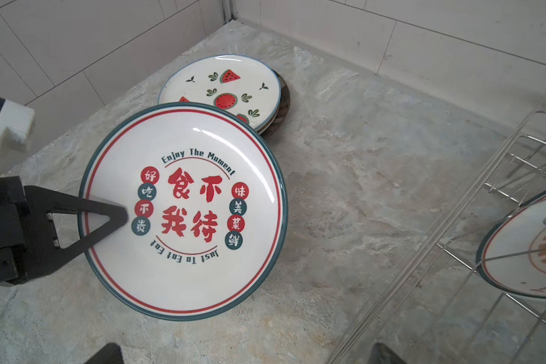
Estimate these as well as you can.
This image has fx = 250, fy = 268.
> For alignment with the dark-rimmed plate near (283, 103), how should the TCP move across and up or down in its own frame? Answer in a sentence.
Aligning the claw with the dark-rimmed plate near (283, 103) in the end effector's frame takes 7.9 centimetres right and 5.1 centimetres up.
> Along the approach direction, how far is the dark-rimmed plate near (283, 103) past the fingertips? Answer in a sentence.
Moving straight along its axis, the tool tip reaches the level of the dark-rimmed plate near (283, 103) after 38.6 centimetres.
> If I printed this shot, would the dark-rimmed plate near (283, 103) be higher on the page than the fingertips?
Yes.
